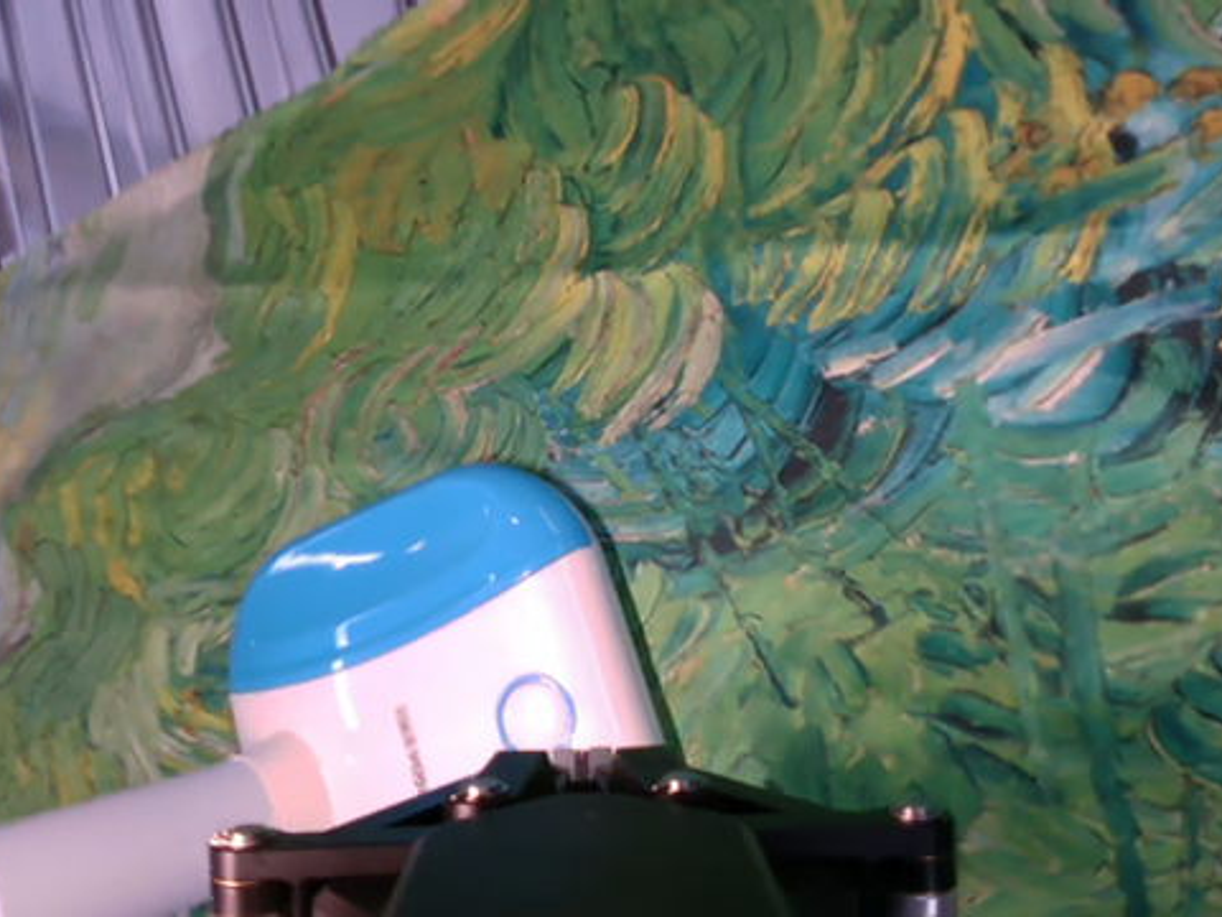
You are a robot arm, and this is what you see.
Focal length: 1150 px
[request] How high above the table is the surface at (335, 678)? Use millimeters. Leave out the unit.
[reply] 30
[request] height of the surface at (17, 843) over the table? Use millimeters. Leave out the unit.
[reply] 139
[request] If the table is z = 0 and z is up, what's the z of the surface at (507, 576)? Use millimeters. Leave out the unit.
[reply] 25
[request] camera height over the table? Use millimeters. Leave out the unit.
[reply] 340
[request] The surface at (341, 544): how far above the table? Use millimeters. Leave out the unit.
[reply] 21
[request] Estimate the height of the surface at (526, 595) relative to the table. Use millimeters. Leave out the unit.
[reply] 25
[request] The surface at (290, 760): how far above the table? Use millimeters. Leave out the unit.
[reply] 40
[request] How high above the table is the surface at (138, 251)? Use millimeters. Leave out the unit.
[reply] 0
